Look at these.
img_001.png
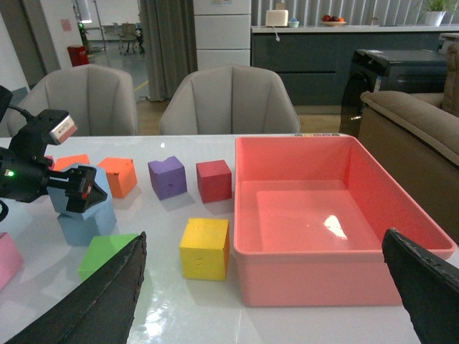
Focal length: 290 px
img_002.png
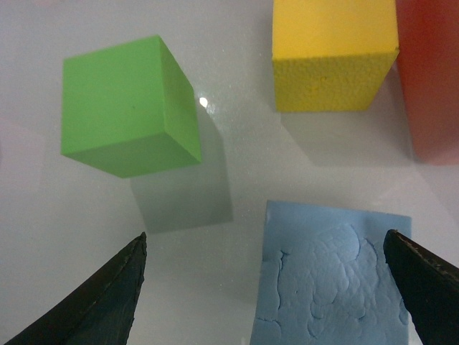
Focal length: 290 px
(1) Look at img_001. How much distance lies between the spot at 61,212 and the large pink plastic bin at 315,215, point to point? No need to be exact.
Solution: 43 centimeters
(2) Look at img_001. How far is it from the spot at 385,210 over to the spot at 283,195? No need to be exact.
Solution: 20 centimeters
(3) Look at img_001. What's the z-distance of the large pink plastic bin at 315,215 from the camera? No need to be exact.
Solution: 53 centimeters
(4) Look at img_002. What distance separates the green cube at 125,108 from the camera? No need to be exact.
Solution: 15 centimeters
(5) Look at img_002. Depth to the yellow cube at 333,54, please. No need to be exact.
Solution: 14 centimeters
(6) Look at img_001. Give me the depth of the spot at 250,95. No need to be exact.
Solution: 102 centimeters
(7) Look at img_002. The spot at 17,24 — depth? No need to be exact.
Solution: 27 centimeters
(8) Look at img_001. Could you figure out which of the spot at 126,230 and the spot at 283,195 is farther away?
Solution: The spot at 283,195
